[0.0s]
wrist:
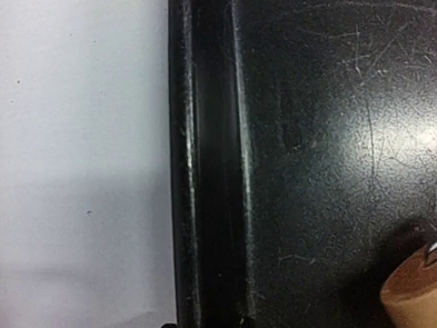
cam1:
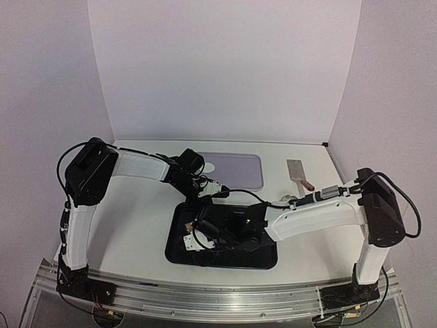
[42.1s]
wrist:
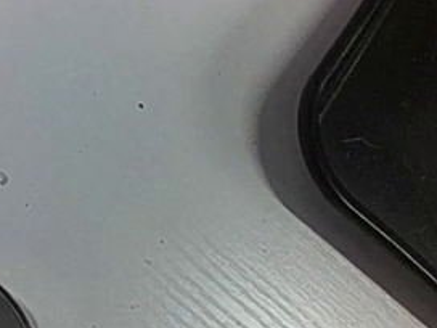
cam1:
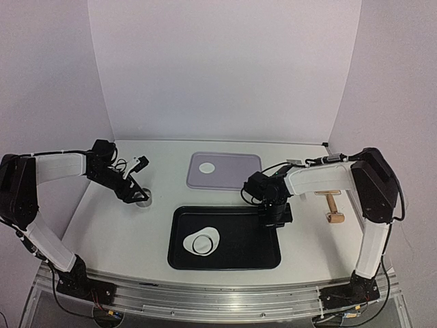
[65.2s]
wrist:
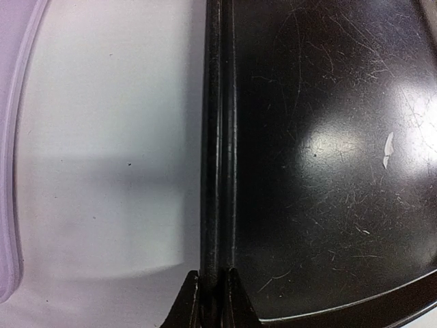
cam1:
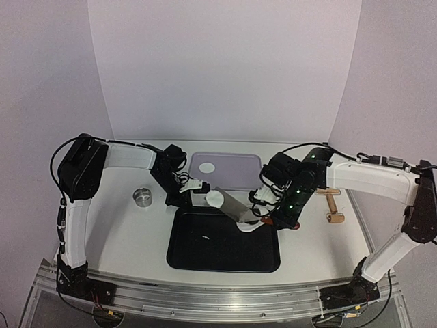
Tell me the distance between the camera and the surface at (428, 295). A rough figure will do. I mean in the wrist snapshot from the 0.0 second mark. 7 cm.
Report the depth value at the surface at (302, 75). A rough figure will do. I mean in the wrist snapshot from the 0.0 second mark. 10 cm.
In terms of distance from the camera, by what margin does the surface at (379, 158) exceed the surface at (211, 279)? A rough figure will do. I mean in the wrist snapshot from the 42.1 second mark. 4 cm.
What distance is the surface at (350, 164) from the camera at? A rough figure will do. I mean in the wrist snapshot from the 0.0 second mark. 10 cm.
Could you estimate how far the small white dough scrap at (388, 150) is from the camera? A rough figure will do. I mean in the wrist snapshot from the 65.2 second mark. 11 cm.
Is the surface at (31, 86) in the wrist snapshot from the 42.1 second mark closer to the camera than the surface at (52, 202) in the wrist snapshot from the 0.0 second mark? No.
